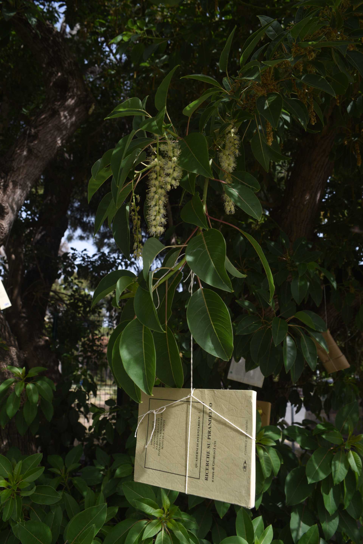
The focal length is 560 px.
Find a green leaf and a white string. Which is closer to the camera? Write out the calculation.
Green leaf: pixel (138, 355), depth ~ 96.3 cm
White string: pixel (185, 397), depth ~ 111.4 cm
Comparison: 96.3 < 111.4
Closer: green leaf
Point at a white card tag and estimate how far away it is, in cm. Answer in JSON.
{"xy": [244, 375], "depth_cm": 213.3}
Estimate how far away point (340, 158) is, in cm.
235.0
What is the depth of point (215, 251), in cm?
96.6
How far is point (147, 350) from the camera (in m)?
0.969
